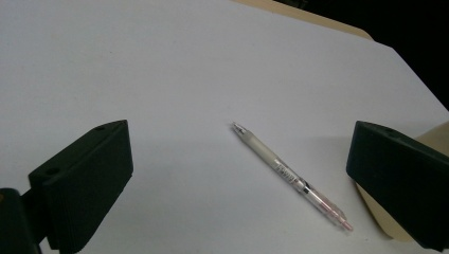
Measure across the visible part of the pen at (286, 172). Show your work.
Actual size ≈ 14.9 cm
Edge pixels: (232, 125), (351, 228)
Size in pixels = √((351 - 232)² + (228 - 125)²) = 157 px
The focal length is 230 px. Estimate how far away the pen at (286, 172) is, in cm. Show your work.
Depth = focal length · actual size / size in pixels = 230 · 14.9 / 157 = 21.8 cm
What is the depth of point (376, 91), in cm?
41.4
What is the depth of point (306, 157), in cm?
25.3
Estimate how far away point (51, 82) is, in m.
0.185
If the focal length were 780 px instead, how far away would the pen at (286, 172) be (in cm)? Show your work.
Depth = focal length · actual size / size in pixels = 780 · 14.9 / 157 = 74.0 cm
